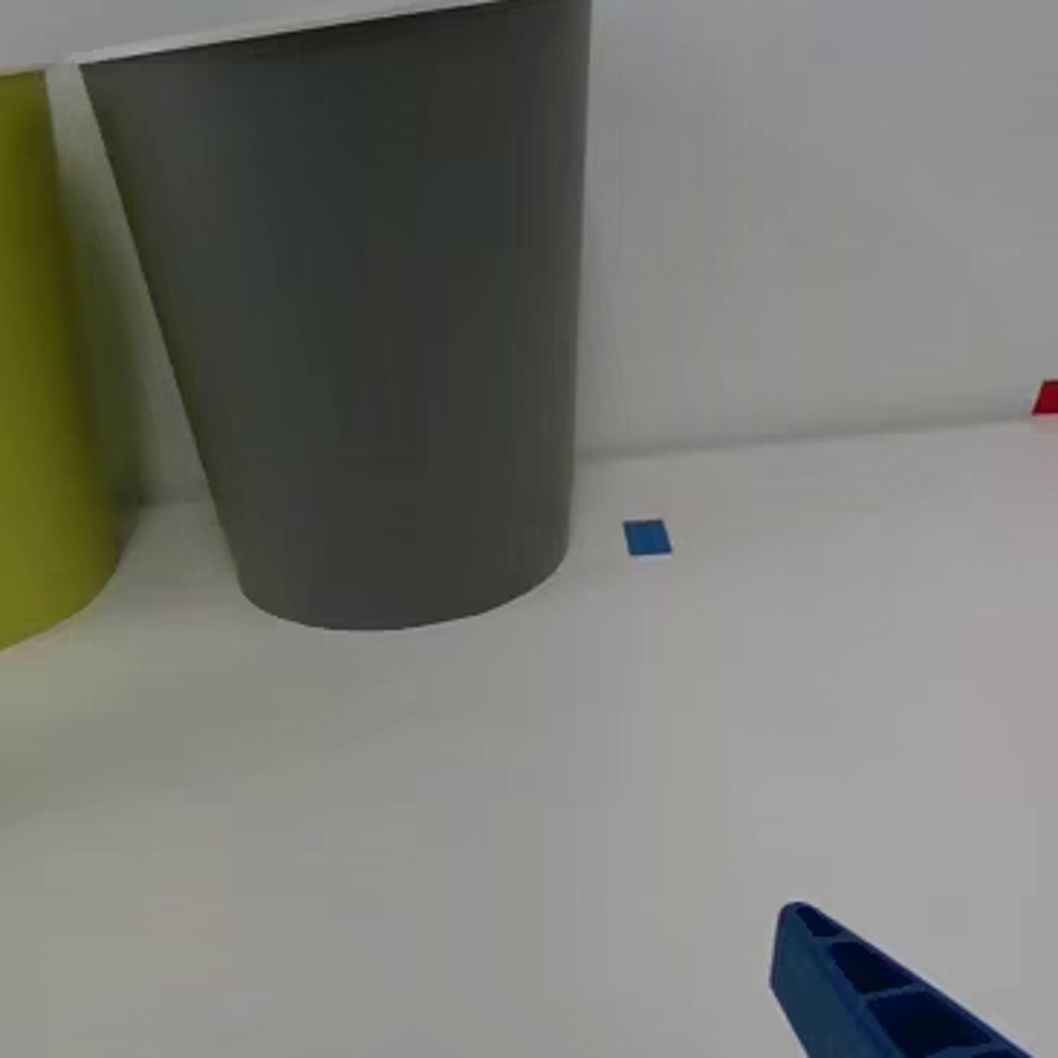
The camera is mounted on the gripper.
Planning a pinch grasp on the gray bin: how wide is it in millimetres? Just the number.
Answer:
163
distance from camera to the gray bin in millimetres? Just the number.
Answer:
401
